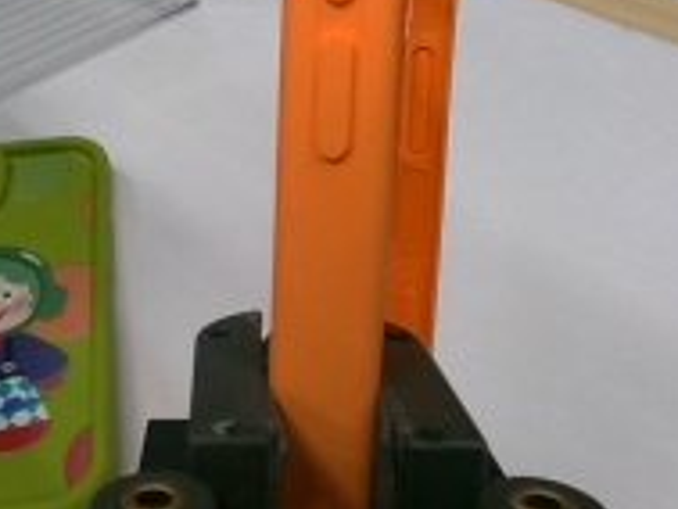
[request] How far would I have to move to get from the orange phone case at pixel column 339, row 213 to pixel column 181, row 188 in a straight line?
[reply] Estimated: 20.7 centimeters.
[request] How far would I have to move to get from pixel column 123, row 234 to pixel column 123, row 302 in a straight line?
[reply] Estimated: 3.2 centimeters.
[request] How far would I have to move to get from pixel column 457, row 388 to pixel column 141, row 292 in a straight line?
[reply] Estimated: 9.8 centimeters.
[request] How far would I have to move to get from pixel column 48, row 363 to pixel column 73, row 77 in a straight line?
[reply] Estimated: 16.9 centimeters.
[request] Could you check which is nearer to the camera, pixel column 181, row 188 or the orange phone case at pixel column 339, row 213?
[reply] The orange phone case at pixel column 339, row 213 is closer to the camera.
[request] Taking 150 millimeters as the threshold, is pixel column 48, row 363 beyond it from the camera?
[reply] Yes.
